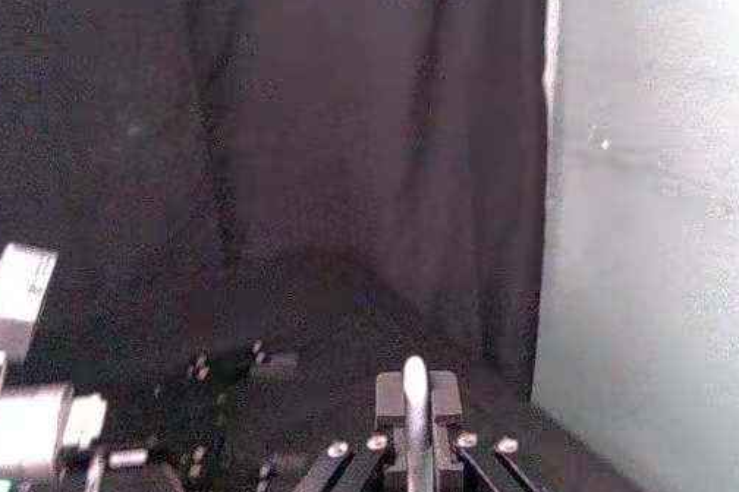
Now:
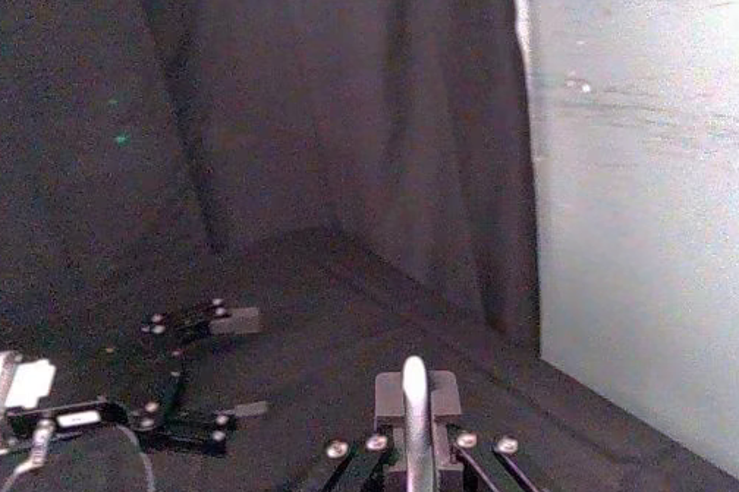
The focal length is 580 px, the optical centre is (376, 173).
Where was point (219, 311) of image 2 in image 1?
[258, 356]
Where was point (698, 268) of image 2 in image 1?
[698, 331]
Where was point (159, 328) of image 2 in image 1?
[202, 371]
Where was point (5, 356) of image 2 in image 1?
[62, 392]
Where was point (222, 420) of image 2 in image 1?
[264, 472]
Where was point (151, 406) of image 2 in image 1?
[199, 452]
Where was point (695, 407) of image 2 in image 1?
[681, 461]
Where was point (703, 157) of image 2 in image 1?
[716, 228]
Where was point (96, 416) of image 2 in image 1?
[144, 456]
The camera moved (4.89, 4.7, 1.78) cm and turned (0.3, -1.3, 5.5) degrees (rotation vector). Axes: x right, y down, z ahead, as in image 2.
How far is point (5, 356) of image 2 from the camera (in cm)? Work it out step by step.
In image 1: (62, 392)
Lens distortion: small
Corrected for the turn = (62, 392) rotated by (-0.3, 1.3, -5.5) degrees = (100, 421)
Shift in x = 100 − 5 = 95 px
Pixels from centre = 100 − 376 = -276 px
Depth = (focal length × move right − pixels from centre × move ahead) / shift = (580 × 4.89 − (-276) × 1.78) / 95 = (2836.2 − (-491.28)) / 95 = 3327.48 / 95 = 35.0 cm
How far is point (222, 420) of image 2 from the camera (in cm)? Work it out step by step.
In image 1: (264, 472)
Lens distortion: small
Corrected for the turn = (264, 472) rotated by (-0.3, 1.3, -5.5) degrees = (307, 484)
Shift in x = 307 − 222 = 85 px
Pixels from centre = 307 − 376 = -69 px
Depth = (focal length × move right − pixels from centre × move ahead) / shift = (580 × 4.89 − (-69) × 1.78) / 85 = (2836.2 − (-122.82)) / 85 = 2959.02 / 85 = 34.8 cm
